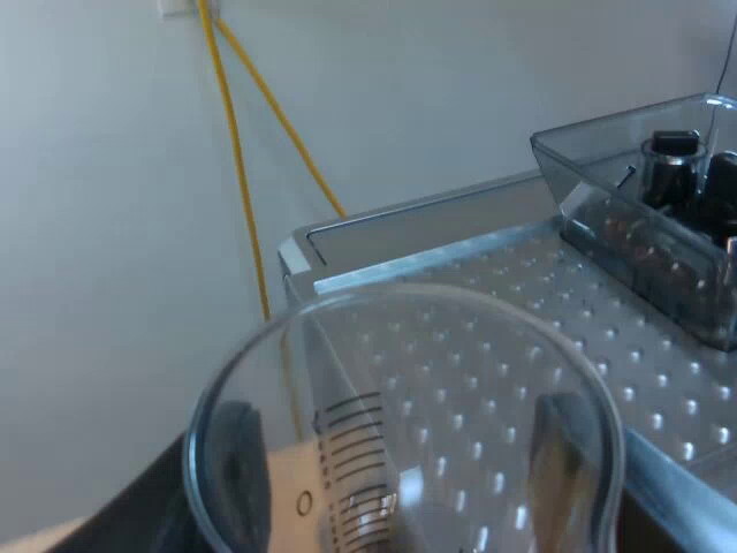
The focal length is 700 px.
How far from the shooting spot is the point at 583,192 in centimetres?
38.5

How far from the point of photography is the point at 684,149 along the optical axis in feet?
1.20

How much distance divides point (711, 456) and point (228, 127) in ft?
2.81

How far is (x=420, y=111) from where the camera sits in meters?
1.06

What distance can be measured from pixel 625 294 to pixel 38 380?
3.160ft

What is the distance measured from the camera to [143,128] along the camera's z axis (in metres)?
0.95

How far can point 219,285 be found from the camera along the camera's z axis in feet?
3.62

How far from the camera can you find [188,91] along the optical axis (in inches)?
37.58

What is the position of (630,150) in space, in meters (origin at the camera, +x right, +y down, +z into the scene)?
(0.149, -0.085, 0.413)

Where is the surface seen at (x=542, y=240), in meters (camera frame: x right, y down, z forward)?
(0.098, -0.032, 0.416)

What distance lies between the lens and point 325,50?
38.97 inches

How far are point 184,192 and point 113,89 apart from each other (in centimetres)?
16.8

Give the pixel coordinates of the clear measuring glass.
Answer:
[346,444]

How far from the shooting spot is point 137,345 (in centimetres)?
110.2

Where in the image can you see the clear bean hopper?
(645, 219)

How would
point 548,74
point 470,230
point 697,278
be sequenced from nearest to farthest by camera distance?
point 697,278 < point 470,230 < point 548,74

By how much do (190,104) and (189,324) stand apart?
13.68 inches

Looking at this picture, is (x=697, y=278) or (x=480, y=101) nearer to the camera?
(x=697, y=278)

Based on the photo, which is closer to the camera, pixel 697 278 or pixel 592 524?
pixel 592 524
